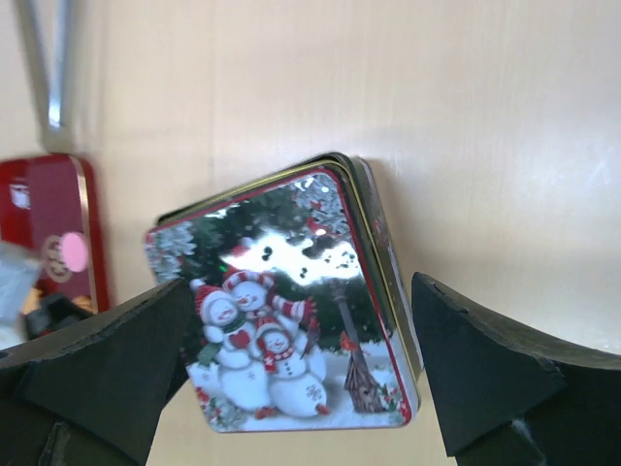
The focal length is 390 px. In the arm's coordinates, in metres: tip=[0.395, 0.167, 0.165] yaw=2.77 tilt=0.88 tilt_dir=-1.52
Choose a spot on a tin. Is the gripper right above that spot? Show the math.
Tin: pixel (298, 344)
Going straight down, the gripper lands at: (364, 257)
Offset right in the image: about -0.044 m
Offset up in the image: about -0.058 m
Image right, in the arm's axes = (cos(yaw), sin(yaw)) = (cos(2.77), sin(2.77)) = (-0.932, 0.363)
Image up, in the arm's axes = (-sin(yaw), cos(yaw)) = (-0.363, -0.932)
Move = offset right * image right + offset up * image up = -0.044 * (-0.932, 0.363) + (-0.058) * (-0.363, -0.932) = (0.062, 0.038) m
Goal = tip + move = (0.395, 0.167) + (0.062, 0.038) = (0.457, 0.205) m
Length of the move = sqrt(0.062^2 + 0.038^2) = 0.073 m
Lined up (within 0.02 m)? 0.073 >= 0.02, so no
